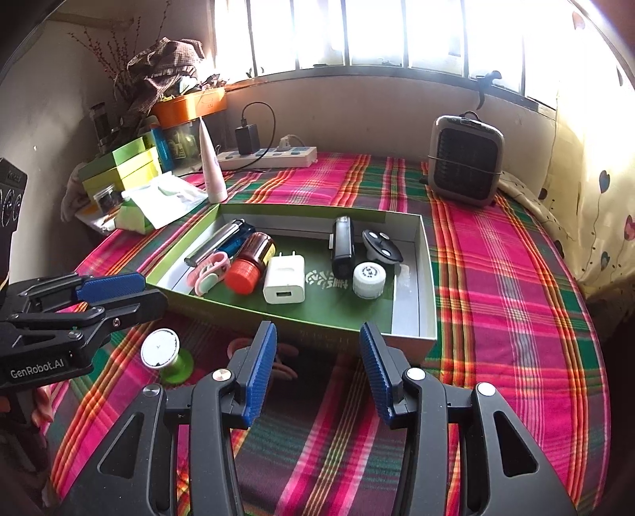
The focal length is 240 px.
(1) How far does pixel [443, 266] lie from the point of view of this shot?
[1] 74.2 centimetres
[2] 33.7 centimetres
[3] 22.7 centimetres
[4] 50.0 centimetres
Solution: [3] 22.7 centimetres
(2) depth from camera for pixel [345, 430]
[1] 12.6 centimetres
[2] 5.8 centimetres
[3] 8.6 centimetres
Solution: [1] 12.6 centimetres
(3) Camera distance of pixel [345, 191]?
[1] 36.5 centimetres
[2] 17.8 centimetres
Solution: [1] 36.5 centimetres
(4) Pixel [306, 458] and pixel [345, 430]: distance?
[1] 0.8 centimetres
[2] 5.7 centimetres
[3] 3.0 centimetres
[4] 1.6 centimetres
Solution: [3] 3.0 centimetres
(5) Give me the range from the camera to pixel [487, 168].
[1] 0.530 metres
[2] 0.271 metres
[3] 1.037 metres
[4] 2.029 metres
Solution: [2] 0.271 metres
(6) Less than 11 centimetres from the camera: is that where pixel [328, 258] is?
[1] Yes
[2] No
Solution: [2] No
